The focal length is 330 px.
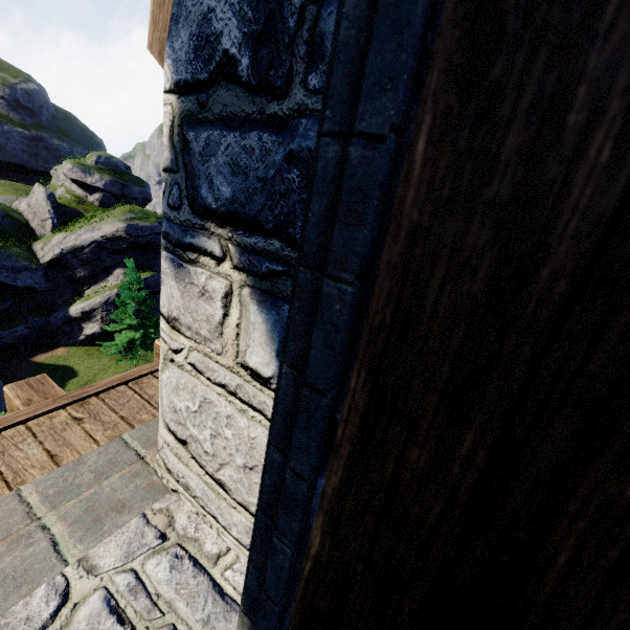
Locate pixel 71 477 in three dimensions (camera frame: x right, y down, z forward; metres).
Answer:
(-1.36, 0.91, 1.87)

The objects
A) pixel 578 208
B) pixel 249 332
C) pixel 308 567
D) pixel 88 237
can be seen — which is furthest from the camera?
pixel 88 237

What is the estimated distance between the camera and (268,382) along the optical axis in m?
1.26

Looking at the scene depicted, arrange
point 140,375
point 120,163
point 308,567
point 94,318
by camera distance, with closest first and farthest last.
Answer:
point 308,567, point 140,375, point 94,318, point 120,163

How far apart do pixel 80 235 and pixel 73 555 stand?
3530cm

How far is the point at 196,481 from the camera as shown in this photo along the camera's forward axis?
172 cm

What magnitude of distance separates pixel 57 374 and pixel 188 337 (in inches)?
1424

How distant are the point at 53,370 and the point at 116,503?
1413 inches

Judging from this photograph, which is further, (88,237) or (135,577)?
(88,237)

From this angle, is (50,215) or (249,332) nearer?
(249,332)

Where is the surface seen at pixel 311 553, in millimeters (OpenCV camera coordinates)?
(-6, 323, 461)

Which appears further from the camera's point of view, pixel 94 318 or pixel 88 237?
pixel 94 318

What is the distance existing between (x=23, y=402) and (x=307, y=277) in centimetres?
302

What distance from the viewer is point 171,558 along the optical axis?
63.3 inches

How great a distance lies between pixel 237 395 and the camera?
1.38 m

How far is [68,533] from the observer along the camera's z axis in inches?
63.5

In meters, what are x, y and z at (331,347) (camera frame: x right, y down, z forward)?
(0.02, 0.05, 0.50)

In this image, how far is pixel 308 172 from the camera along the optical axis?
38.4 inches

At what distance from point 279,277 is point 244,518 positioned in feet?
3.81

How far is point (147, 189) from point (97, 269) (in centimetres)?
1437

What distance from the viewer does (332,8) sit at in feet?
2.74

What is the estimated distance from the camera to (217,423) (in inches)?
59.2

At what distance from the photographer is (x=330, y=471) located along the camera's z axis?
412 mm
